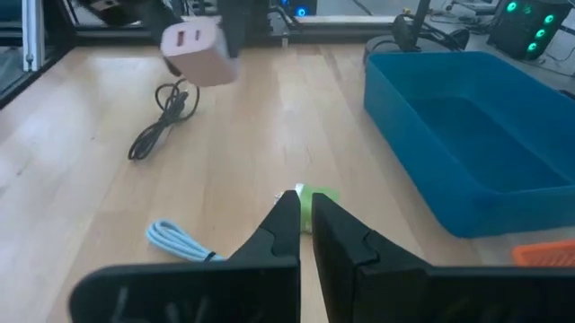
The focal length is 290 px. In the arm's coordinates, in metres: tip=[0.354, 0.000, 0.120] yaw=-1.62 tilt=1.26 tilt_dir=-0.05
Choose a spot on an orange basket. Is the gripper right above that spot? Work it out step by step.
Orange basket: pixel (553, 254)
Going straight down, the gripper lands: below the picture
Error right in the picture ≈ 0.166 m
Error up in the picture ≈ 0.037 m
Picture right, in the arm's axes = (cos(yaw), sin(yaw)) = (cos(-1.62), sin(-1.62)) = (-0.049, -0.999)
Picture up, in the arm's axes = (-sin(yaw), cos(yaw)) = (0.999, -0.049)
Move = error right · picture right + error up · picture up = 0.166 · (-0.049, -0.999) + 0.037 · (0.999, -0.049) = (0.029, -0.168) m
Goal = tip + move = (0.354, 0.000) + (0.029, -0.168) = (0.383, -0.168) m
Length of the move = √(0.029² + (-0.168)²) = 0.170 m
Lined up (within 0.02 m)? 0.170 ≥ 0.02, so no
